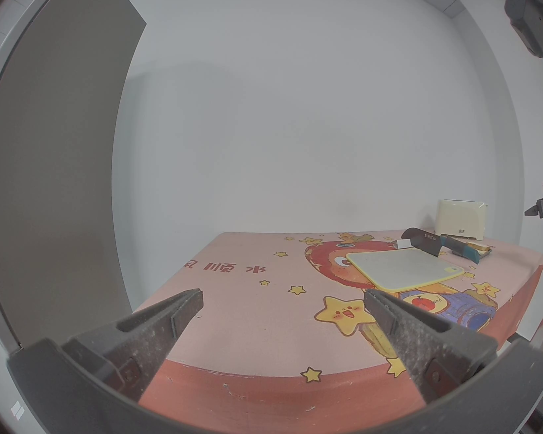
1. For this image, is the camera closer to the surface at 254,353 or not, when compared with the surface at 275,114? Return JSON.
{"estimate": true}
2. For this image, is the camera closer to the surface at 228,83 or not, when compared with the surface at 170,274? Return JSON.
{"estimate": true}
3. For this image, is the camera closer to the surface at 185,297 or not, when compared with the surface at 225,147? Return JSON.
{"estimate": true}
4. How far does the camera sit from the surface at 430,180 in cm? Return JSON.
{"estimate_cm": 68.9}
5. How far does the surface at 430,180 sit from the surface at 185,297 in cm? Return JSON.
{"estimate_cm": 110.0}
